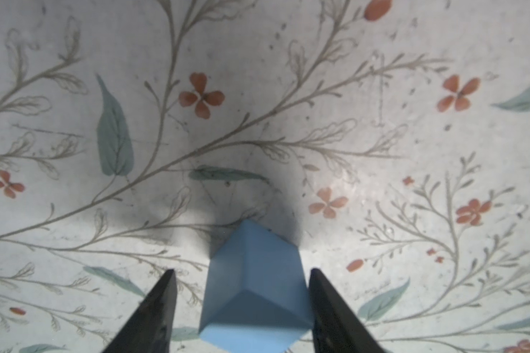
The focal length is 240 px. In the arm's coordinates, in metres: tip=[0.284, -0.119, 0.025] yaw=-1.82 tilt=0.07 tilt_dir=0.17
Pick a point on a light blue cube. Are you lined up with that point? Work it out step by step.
Light blue cube: pixel (254, 288)
Where the gripper would land: (239, 285)
Error right in the image ~ 0.005 m
Error up in the image ~ 0.016 m
Image right, in the arm's axes = (cos(yaw), sin(yaw)) = (cos(-1.82), sin(-1.82)) = (-0.247, -0.969)
Image up, in the arm's axes = (-sin(yaw), cos(yaw)) = (0.969, -0.247)
Move = error right * image right + error up * image up = 0.005 * (-0.247, -0.969) + 0.016 * (0.969, -0.247) = (0.014, -0.009) m
Goal = tip + move = (0.284, -0.119) + (0.014, -0.009) = (0.298, -0.128) m
Length of the move = sqrt(0.014**2 + (-0.009)**2) = 0.017 m
Lined up (within 0.02 m)? 0.017 < 0.02, so yes
